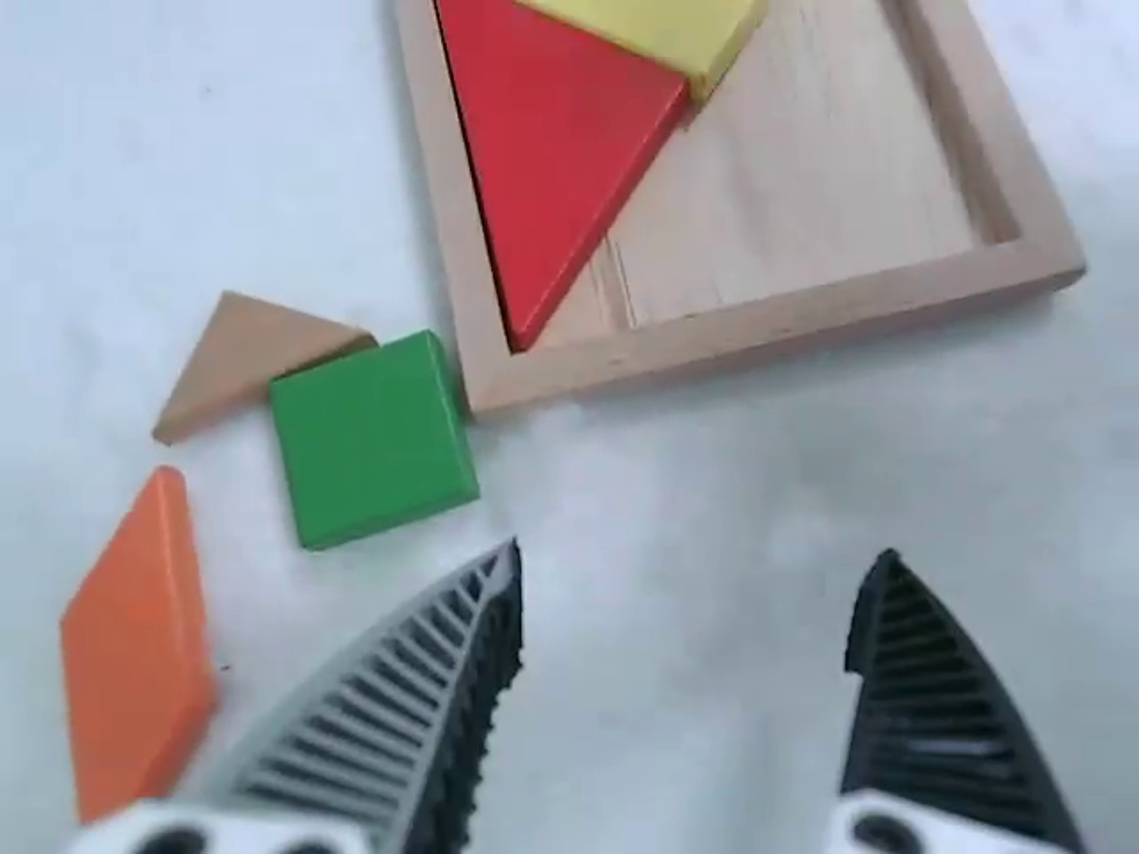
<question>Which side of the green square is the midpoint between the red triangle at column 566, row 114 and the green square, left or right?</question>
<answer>right</answer>
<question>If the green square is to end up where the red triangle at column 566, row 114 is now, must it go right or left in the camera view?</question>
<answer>right</answer>
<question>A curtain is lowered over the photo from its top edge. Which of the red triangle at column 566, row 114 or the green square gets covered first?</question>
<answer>the red triangle</answer>
